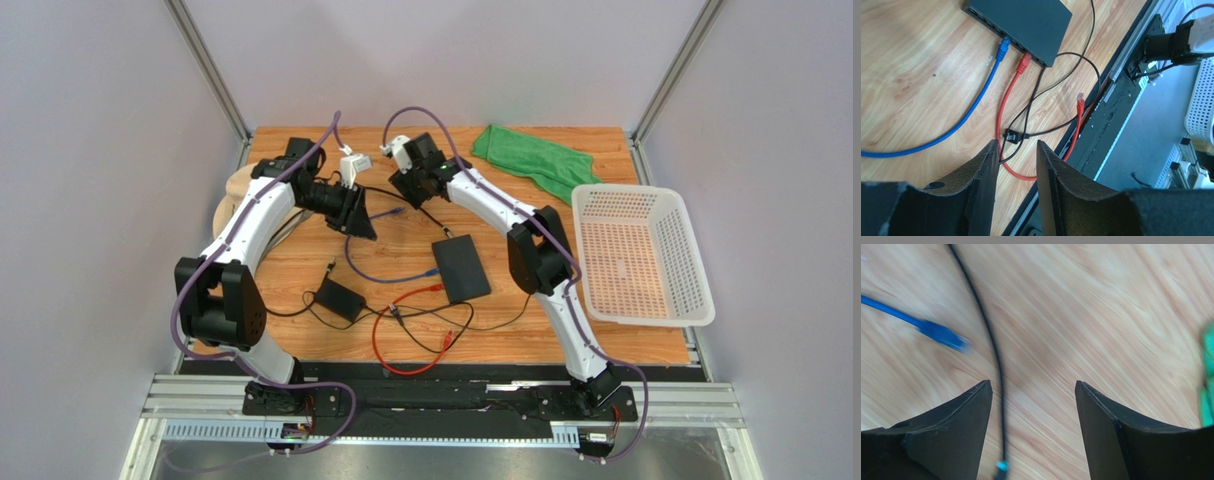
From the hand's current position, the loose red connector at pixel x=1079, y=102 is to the right.
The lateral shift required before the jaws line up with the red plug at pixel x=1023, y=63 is six millimetres to the right.
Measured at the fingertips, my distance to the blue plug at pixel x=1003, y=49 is one hundred ninety-six millimetres.
